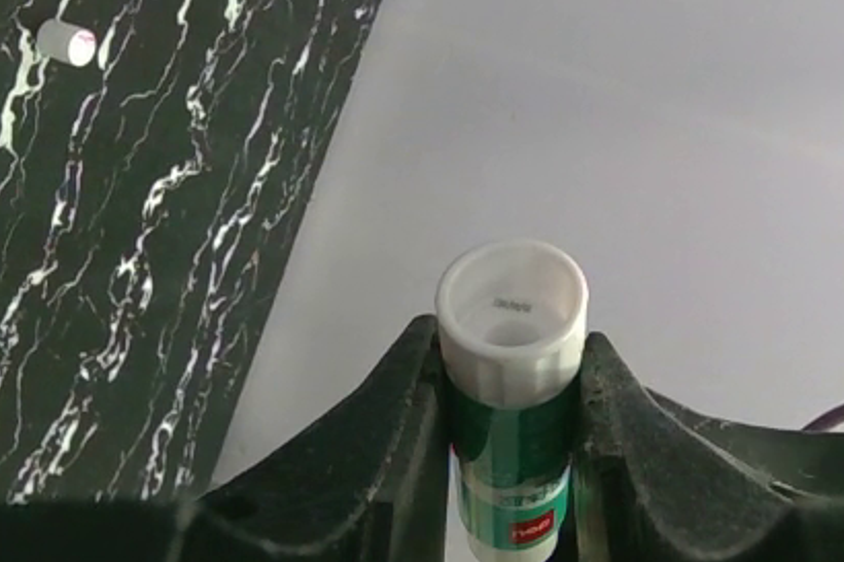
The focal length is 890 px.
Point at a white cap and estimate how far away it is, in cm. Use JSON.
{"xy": [513, 289], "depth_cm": 12.2}
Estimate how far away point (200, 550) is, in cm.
4.0
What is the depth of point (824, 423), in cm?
77.9
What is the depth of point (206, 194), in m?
0.673
